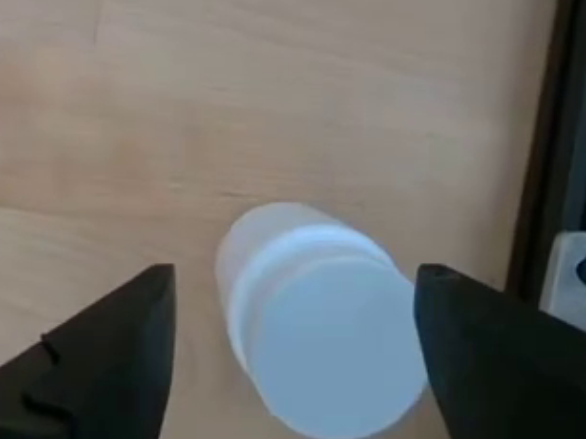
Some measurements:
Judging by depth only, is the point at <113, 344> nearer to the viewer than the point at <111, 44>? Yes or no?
Yes.
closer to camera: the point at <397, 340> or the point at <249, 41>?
The point at <397, 340> is the nearer one.
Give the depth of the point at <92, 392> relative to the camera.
I'd estimate 6.3 centimetres.
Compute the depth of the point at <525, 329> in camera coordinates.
Close to 8.2 centimetres.
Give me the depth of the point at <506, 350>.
Close to 8.0 centimetres.
